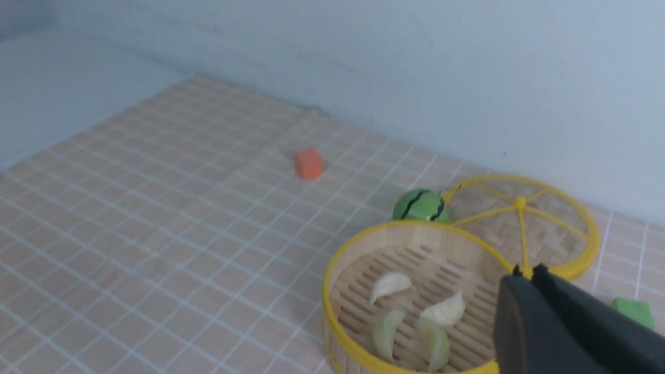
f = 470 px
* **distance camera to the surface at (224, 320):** 573 millimetres.
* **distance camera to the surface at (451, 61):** 770 millimetres.
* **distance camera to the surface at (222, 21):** 1032 millimetres.
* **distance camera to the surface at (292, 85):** 1006 millimetres.
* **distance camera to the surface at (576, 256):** 628 millimetres.
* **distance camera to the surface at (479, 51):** 736 millimetres.
